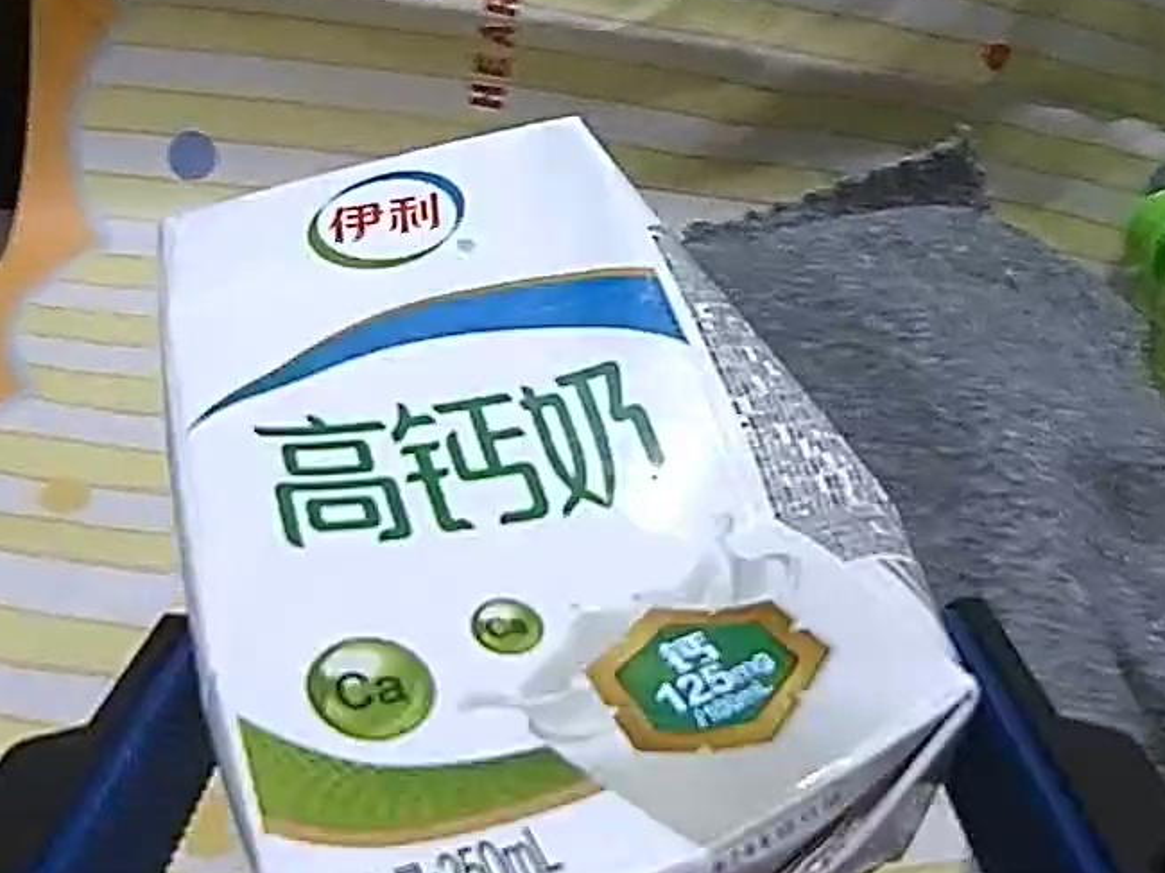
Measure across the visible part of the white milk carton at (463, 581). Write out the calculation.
True size ≈ 6.1 cm
Opposite edges: (199, 662), (773, 487)
Size in pixels = √((773 - 199)² + (662 - 487)²) = 600 px
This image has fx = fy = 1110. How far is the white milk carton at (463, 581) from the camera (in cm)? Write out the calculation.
Distance from the camera = focal length · true size / size in pixels = 1110 · 6.1 / 600 = 11.3 cm
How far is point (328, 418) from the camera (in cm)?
12.1
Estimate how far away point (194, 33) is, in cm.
30.4
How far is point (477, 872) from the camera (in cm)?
8.2
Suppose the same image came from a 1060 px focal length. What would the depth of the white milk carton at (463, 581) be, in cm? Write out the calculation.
Distance from the camera = focal length · true size / size in pixels = 1060 · 6.1 / 600 = 10.8 cm
